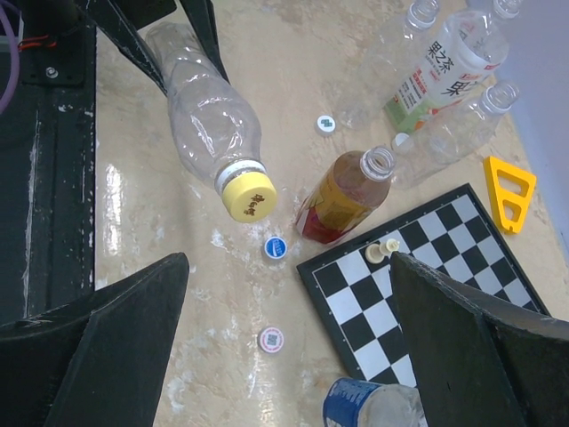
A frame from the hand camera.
Reading the image line by line, starting at the top like a page of text, which of the bottle at column 216, row 128 or the yellow cap at column 250, row 196 comes later?
Options: the bottle | the yellow cap
the yellow cap
Which direction in the picture, right or left, would the bottle at column 216, row 128 travel if it were pushed directly away from the gripper?
Options: left | right
left
